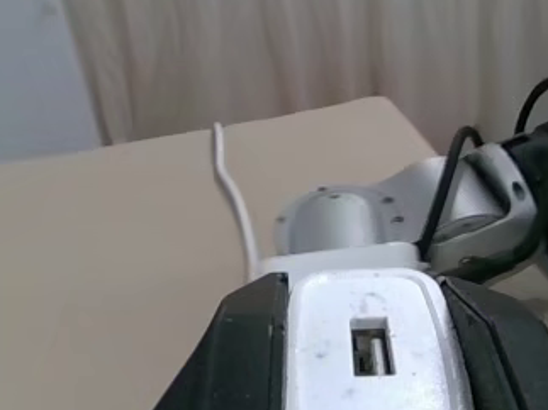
depth of the point at (523, 214) - 285 mm.
depth of the white charger located at (372, 382) - 78 mm.
depth of the point at (326, 315) - 89 mm.
depth of the point at (450, 168) - 293 mm.
depth of the point at (447, 170) - 292 mm.
depth of the point at (497, 243) - 289 mm.
